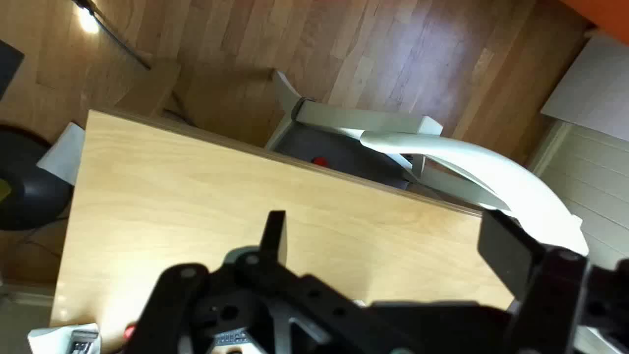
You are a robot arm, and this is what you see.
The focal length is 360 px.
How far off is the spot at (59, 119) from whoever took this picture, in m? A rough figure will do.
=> 1.10
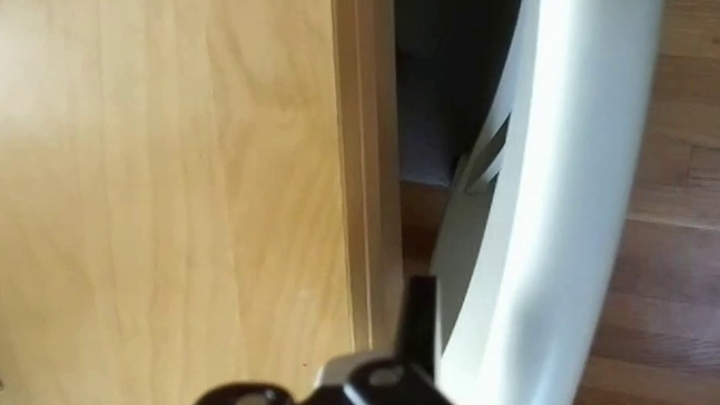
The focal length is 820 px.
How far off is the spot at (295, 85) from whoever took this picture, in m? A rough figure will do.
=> 0.35
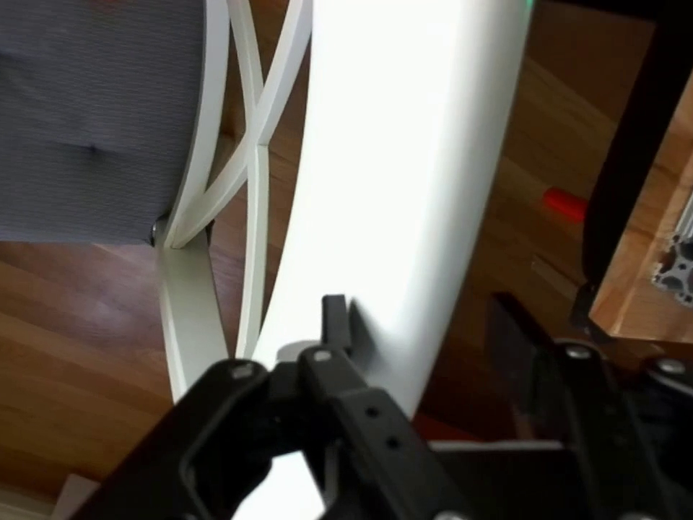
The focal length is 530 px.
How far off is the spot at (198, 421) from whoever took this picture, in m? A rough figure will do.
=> 0.10
